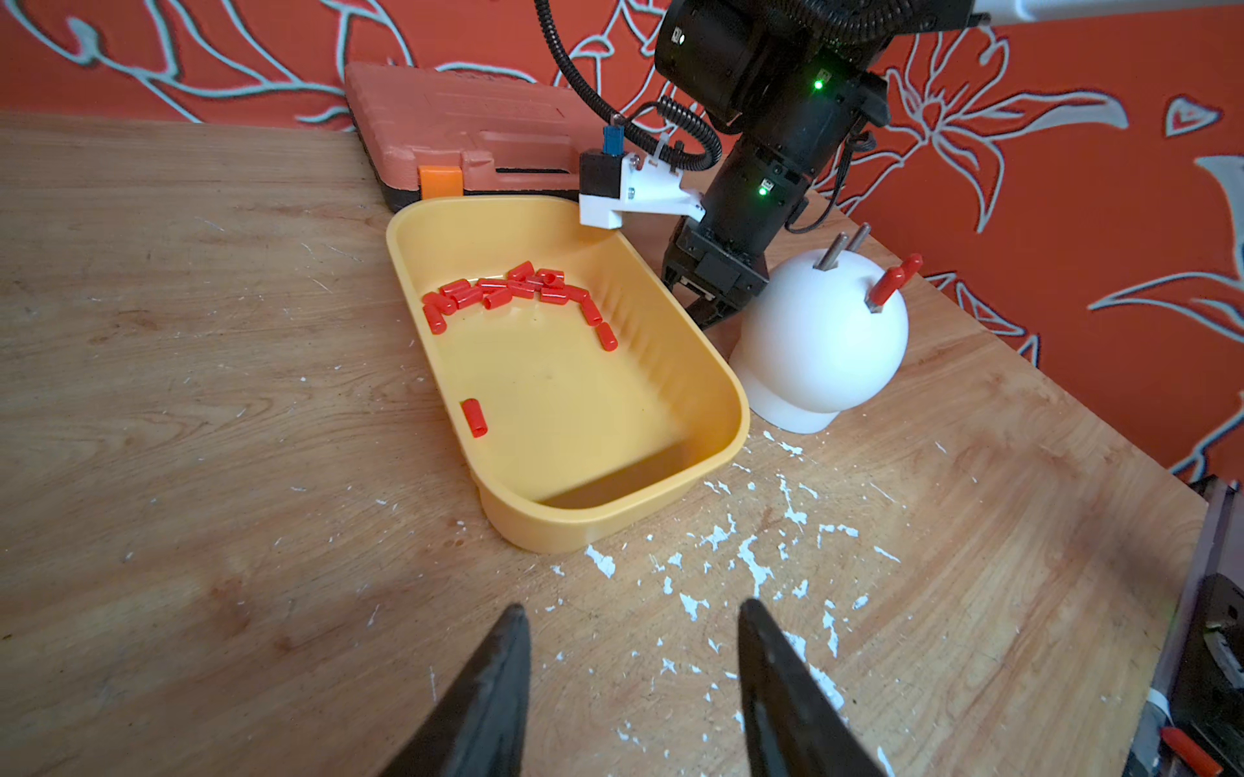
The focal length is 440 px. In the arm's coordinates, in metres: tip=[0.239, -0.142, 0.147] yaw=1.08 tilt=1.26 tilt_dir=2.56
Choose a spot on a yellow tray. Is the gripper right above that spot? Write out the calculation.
Yellow tray: pixel (737, 396)
Where the gripper would land: (545, 730)
Error right in the picture ≈ 0.088 m
Error up in the picture ≈ 0.148 m
Picture right, in the arm's axes = (cos(yaw), sin(yaw)) = (cos(1.08), sin(1.08)) = (0.471, 0.882)
Picture up, in the arm's axes = (-sin(yaw), cos(yaw)) = (-0.882, 0.471)
Move = error right * picture right + error up * picture up = 0.088 * (0.471, 0.882) + 0.148 * (-0.882, 0.471) = (-0.089, 0.147) m
New position = tip + move = (0.239, -0.142) + (-0.089, 0.147) = (0.150, 0.005) m
Distance to move = sqrt((-0.089)^2 + 0.147^2) = 0.172 m
Lined up (within 0.02 m)? 0.172 >= 0.02, so no
